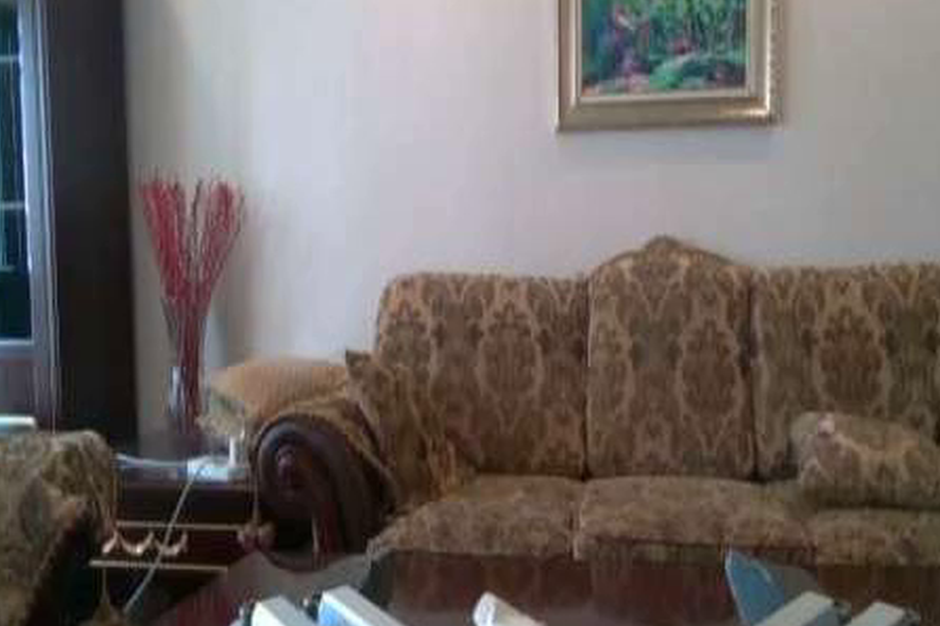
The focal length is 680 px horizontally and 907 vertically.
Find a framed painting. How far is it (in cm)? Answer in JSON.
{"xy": [667, 36], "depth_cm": 247.8}
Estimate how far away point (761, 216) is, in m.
2.465
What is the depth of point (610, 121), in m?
2.524
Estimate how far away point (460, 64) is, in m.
2.593
